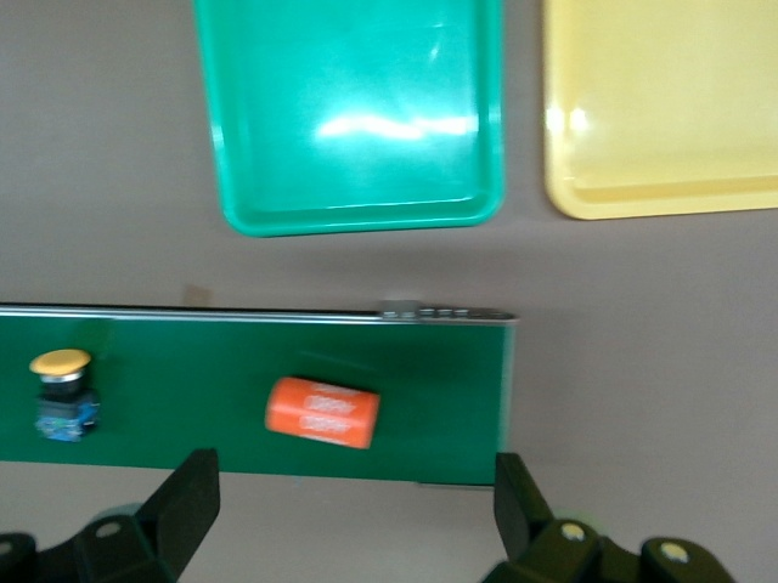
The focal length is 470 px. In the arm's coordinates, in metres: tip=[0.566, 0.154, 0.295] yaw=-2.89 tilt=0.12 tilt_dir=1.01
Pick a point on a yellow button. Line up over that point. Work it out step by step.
Yellow button: pixel (63, 391)
Where the gripper would land: (405, 293)
Offset right in the picture: about -0.294 m
Offset up in the picture: about -0.072 m
Picture right, in the arm's axes = (cos(yaw), sin(yaw)) = (cos(-2.89), sin(-2.89)) = (-0.969, -0.249)
Picture up, in the arm's axes = (-sin(yaw), cos(yaw)) = (0.249, -0.969)
Move = offset right * picture right + offset up * picture up = -0.294 * (-0.969, -0.249) + (-0.072) * (0.249, -0.969) = (0.267, 0.143) m
Target = tip + move = (0.566, 0.154) + (0.267, 0.143) = (0.833, 0.297) m
Distance to move = sqrt(0.267^2 + 0.143^2) = 0.303 m
Lined up before the move (within 0.02 m)? 0.303 >= 0.02, so no
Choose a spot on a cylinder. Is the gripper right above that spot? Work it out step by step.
Cylinder: pixel (323, 412)
Where the gripper would land: (405, 293)
Offset right in the picture: about -0.063 m
Offset up in the picture: about -0.083 m
Picture right, in the arm's axes = (cos(yaw), sin(yaw)) = (cos(-2.89), sin(-2.89)) = (-0.969, -0.249)
Picture up, in the arm's axes = (-sin(yaw), cos(yaw)) = (0.249, -0.969)
Move = offset right * picture right + offset up * picture up = -0.063 * (-0.969, -0.249) + (-0.083) * (0.249, -0.969) = (0.040, 0.096) m
Target = tip + move = (0.566, 0.154) + (0.040, 0.096) = (0.606, 0.250) m
Distance to move = sqrt(0.040^2 + 0.096^2) = 0.104 m
Lined up (within 0.02 m)? 0.104 >= 0.02, so no
